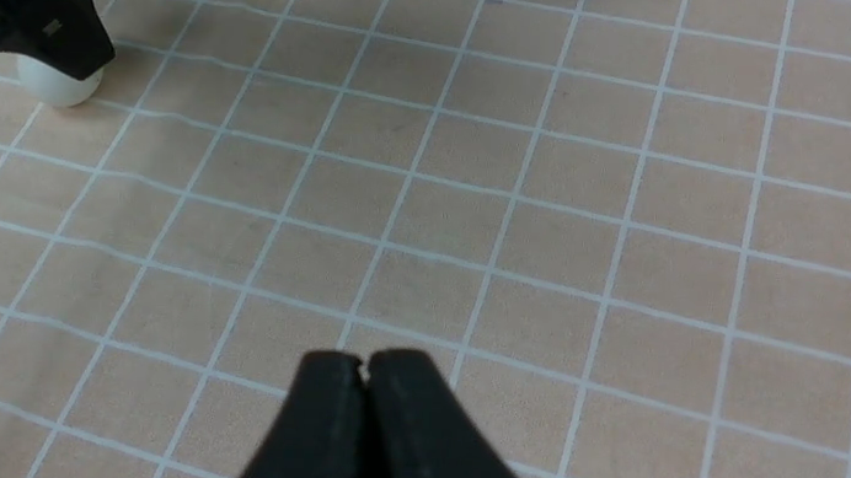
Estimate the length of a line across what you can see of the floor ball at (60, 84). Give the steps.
Physical size ≈ 3.7 cm
Edges: (19, 79), (95, 90)
Size in the image = sqrt((95 - 19)^2 + (90 - 79)^2) = 77 px
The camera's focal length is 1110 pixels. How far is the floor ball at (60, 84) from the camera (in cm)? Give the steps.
Depth = focal length * physical size / size in the image = 1110 * 3.7 / 77 = 53.3 cm
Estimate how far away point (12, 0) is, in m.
0.443
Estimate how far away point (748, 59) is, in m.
0.523
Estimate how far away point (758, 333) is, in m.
0.429
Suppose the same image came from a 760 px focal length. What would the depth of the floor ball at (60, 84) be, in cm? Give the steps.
Depth = focal length * physical size / size in the image = 760 * 3.7 / 77 = 36.5 cm
